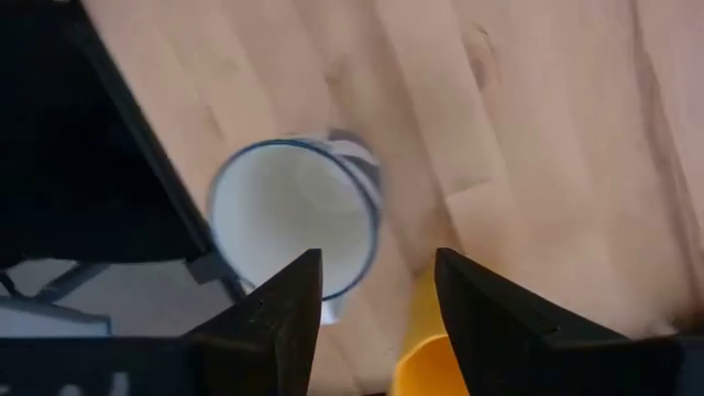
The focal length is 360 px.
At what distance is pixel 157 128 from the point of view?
0.284 meters

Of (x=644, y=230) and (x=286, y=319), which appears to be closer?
(x=286, y=319)

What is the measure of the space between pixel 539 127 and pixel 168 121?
0.270 m

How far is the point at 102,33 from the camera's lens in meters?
0.266

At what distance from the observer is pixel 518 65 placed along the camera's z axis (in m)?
0.217

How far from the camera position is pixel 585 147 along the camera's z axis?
226mm

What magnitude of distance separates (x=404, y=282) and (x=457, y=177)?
96mm

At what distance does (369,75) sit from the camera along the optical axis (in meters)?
0.237

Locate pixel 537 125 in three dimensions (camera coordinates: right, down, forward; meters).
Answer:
(0.121, -0.047, 0.227)

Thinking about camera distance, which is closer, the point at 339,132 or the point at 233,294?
the point at 339,132

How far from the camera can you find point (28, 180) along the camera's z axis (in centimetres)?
34.5

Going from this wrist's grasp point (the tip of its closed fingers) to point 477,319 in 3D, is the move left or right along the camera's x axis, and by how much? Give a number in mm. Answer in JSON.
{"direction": "right", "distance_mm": 18}

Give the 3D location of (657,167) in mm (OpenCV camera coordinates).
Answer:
(193, -20, 221)

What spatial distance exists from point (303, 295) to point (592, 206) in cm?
23.7

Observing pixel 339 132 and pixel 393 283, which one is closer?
pixel 339 132

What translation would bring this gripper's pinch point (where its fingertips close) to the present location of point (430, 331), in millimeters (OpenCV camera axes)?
(33, 51, 78)

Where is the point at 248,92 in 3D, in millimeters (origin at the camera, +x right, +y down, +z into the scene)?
(-73, -77, 259)

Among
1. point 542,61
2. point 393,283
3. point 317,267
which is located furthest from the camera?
point 393,283

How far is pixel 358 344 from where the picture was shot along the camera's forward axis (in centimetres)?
31.9

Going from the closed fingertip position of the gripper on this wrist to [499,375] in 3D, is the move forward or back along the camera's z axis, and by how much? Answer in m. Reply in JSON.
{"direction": "back", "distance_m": 0.039}

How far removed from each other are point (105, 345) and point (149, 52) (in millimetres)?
289

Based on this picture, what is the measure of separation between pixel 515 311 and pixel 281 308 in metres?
0.044

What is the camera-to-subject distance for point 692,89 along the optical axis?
0.203 metres

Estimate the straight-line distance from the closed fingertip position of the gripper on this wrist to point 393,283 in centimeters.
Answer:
18.9

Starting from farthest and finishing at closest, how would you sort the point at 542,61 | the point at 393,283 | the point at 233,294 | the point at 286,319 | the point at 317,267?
the point at 233,294, the point at 393,283, the point at 542,61, the point at 317,267, the point at 286,319

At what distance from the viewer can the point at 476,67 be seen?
22.2 centimetres

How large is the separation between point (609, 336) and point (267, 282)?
0.216ft
